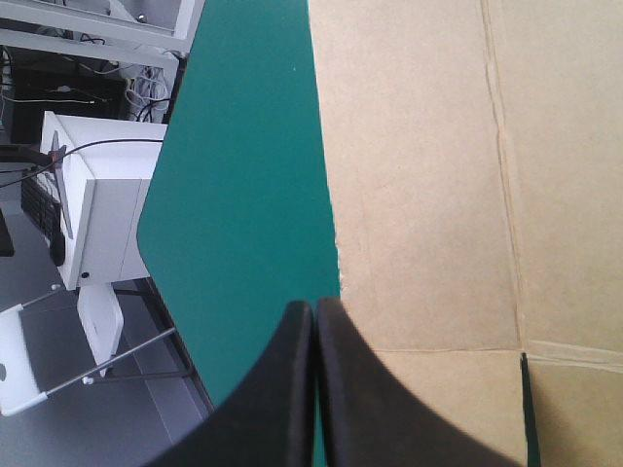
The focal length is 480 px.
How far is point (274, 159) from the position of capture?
16.03 inches

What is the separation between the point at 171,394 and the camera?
2272mm

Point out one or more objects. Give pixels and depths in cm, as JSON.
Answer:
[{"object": "cabinet", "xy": [96, 213], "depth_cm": 145.5}]

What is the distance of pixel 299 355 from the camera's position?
8.9cm

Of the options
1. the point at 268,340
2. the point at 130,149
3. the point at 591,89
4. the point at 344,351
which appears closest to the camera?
the point at 344,351

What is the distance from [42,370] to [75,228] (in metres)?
1.06

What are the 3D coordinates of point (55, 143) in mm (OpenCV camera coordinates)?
(-837, -220, 1616)

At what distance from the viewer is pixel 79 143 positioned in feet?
5.07

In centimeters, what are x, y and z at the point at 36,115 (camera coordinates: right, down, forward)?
(-116.4, -40.6, 209.0)

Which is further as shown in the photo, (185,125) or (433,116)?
(185,125)

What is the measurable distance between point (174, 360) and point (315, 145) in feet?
7.65

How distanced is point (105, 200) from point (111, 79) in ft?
2.96

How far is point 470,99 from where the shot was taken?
262mm

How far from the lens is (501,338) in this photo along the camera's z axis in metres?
0.25

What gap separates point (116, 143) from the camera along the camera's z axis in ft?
5.33

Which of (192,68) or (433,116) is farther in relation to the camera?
(192,68)

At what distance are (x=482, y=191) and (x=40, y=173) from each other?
5.612 feet

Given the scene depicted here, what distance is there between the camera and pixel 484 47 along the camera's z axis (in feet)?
0.85
